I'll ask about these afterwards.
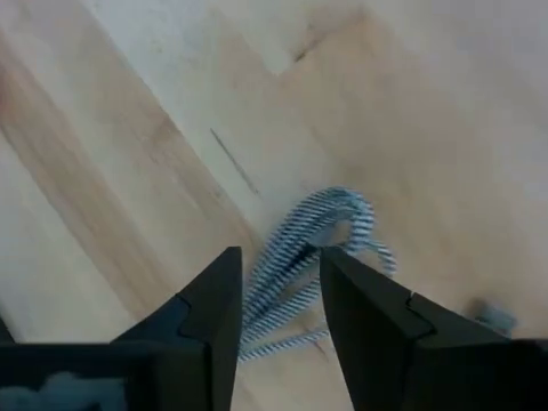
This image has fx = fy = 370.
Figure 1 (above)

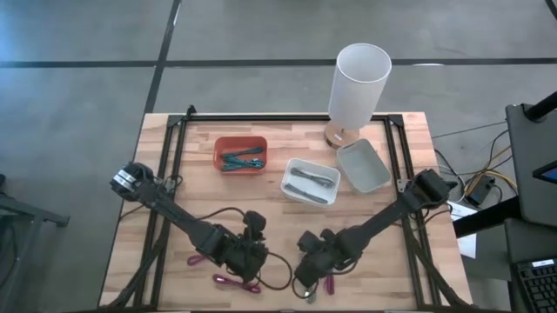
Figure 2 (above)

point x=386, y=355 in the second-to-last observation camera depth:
2.7 in
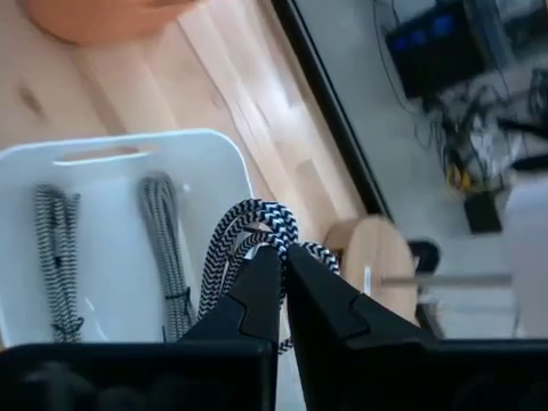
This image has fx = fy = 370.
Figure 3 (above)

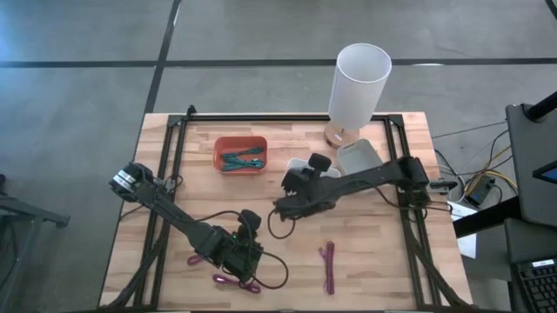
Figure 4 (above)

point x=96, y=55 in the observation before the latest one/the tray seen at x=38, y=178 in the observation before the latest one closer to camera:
the tray seen at x=38, y=178 in the observation before the latest one
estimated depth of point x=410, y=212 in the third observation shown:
94.4 in
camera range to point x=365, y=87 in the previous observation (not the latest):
89.6 in
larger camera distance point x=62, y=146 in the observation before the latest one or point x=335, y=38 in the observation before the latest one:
point x=335, y=38 in the observation before the latest one
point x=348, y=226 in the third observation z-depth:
15.5 in
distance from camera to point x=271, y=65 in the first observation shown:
5.9 in
